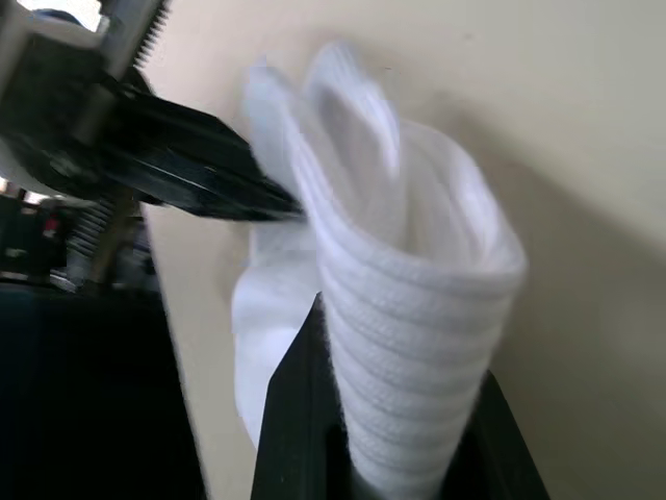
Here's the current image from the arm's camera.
the surface at 449,281 depth estimate ... 5.7 cm
d_depth(the surface at 94,72, the surface at 633,417) ... 5.4 cm
deeper object, the surface at 261,235 vs the surface at 191,398 ... The surface at 191,398
direct distance the surface at 474,97–the surface at 191,398 ... 16.1 cm
depth to the surface at 202,153 ... 11.9 cm
